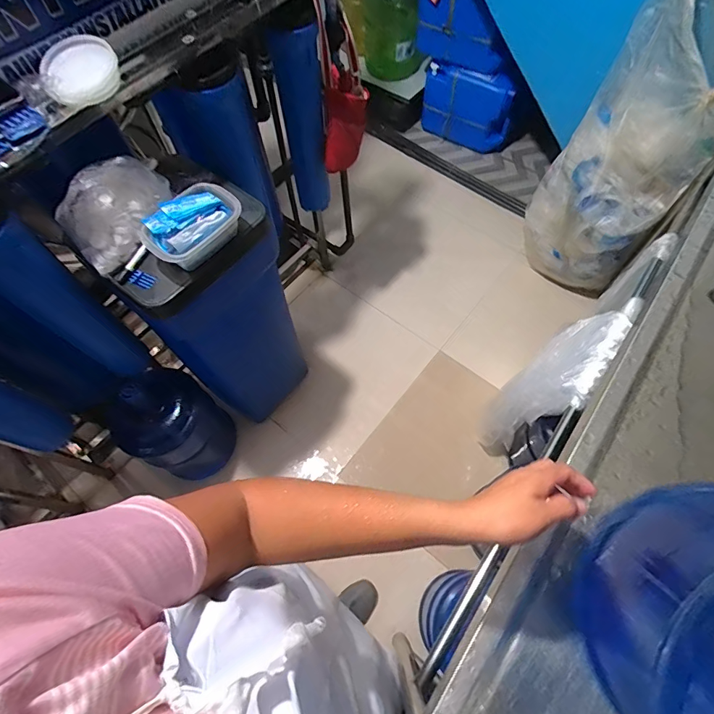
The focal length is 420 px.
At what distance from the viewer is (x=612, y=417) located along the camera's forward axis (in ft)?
1.851

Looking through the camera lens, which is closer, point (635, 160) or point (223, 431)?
point (635, 160)

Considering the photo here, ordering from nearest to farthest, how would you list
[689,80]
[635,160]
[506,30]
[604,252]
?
1. [689,80]
2. [635,160]
3. [604,252]
4. [506,30]

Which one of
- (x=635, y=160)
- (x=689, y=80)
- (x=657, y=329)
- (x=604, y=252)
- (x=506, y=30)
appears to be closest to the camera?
(x=657, y=329)

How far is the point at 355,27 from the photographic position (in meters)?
2.204

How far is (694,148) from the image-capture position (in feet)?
3.690

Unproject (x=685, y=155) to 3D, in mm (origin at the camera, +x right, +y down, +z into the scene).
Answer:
(889, -546, 1140)

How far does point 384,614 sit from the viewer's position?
4.009 feet

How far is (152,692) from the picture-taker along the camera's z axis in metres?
0.202

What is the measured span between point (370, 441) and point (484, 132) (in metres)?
1.552

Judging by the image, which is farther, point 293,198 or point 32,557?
point 293,198

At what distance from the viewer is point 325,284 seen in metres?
1.825

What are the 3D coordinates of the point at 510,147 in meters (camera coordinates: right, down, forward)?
(0.742, -1.015, 2.038)

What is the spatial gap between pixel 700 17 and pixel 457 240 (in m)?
0.926

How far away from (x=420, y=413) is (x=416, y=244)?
0.765m

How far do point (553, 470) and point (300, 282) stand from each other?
1.532 metres

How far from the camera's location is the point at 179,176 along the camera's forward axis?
91.1cm

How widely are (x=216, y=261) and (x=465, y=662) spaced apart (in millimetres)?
753

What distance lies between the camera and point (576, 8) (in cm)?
158.9

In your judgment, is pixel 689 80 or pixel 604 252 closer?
pixel 689 80

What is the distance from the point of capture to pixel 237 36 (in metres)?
0.797

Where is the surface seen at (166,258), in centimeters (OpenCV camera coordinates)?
(-34.3, -17.8, 75.6)

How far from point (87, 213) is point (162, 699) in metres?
0.873
